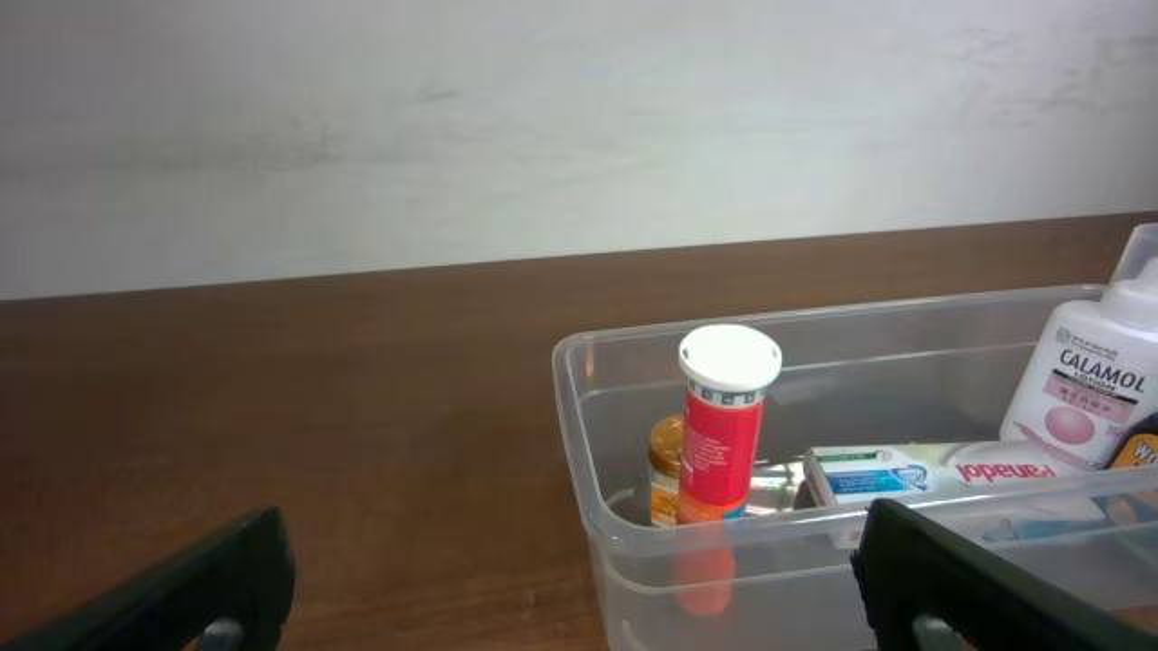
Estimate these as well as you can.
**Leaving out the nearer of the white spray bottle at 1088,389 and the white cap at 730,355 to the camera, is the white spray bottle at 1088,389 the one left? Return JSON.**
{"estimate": "yes"}

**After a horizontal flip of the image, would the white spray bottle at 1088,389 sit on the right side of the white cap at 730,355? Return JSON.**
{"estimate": "no"}

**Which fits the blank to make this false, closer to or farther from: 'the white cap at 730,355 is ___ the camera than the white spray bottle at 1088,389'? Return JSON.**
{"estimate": "farther from"}

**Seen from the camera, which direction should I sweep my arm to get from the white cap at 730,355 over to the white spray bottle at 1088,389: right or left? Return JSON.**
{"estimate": "right"}

